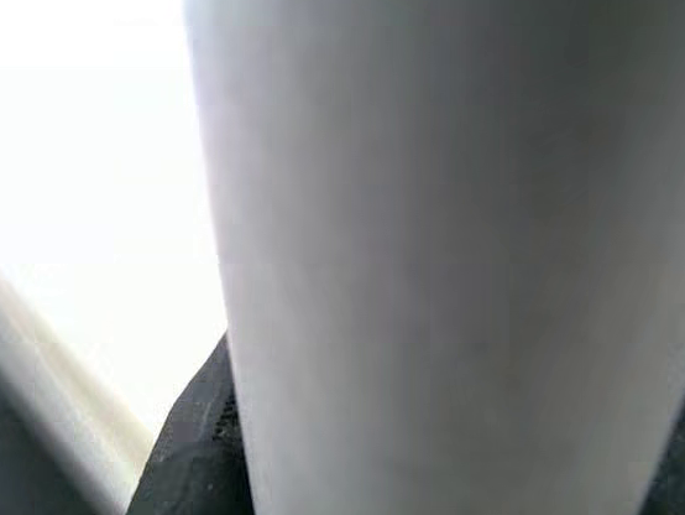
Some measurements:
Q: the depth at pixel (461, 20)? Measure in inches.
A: 1.5 in
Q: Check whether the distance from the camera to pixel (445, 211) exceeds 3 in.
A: No
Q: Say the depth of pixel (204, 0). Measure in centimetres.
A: 4.9 cm
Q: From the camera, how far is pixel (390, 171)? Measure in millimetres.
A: 44 mm
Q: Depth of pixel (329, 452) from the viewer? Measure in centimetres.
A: 5.9 cm
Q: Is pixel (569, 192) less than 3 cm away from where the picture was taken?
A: No
